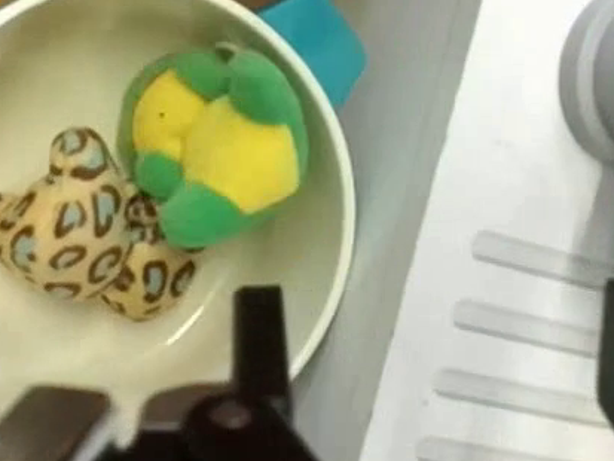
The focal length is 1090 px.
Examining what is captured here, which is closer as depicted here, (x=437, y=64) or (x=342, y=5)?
(x=437, y=64)

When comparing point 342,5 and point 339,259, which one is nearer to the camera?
point 339,259

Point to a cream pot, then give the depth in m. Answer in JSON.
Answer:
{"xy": [34, 67], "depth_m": 0.284}

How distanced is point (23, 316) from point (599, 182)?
0.530ft

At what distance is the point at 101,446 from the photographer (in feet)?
0.376

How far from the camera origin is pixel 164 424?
12.3 cm

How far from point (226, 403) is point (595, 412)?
0.192 metres

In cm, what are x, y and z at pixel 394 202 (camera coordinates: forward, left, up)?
(28.5, -2.3, 0.7)

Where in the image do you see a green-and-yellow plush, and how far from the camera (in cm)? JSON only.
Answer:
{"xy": [235, 143], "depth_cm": 27.9}

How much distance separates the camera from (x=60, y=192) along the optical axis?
0.291 meters

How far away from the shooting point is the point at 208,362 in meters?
0.307

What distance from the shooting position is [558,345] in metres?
0.285

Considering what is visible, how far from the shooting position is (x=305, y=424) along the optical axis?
29.8 cm

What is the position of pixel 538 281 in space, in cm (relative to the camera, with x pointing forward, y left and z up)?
(27.9, -5.9, -1.3)

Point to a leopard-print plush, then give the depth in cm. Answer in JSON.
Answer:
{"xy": [63, 217], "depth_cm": 29.3}

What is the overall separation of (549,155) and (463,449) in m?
0.078

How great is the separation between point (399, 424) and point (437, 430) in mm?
10

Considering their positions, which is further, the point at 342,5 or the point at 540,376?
the point at 342,5

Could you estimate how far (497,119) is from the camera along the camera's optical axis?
0.893 ft

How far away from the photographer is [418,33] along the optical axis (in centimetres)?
29.5
